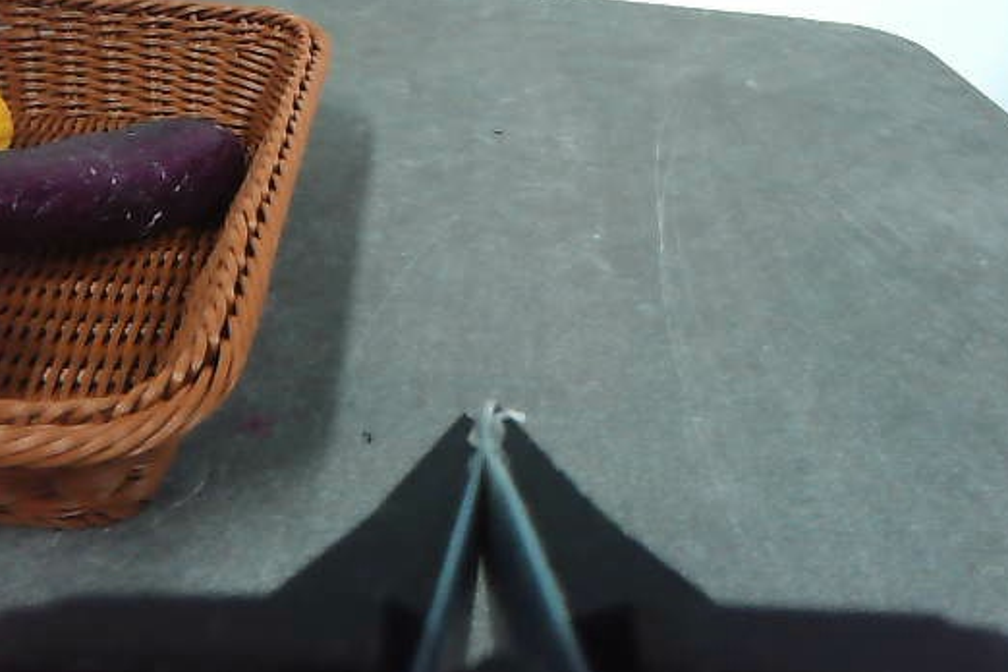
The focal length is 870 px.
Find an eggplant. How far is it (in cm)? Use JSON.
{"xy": [116, 186], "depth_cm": 31.0}
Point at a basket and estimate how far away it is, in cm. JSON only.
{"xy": [112, 350], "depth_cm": 29.2}
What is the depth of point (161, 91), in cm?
42.3
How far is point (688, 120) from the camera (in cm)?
54.6
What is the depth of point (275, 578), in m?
0.242
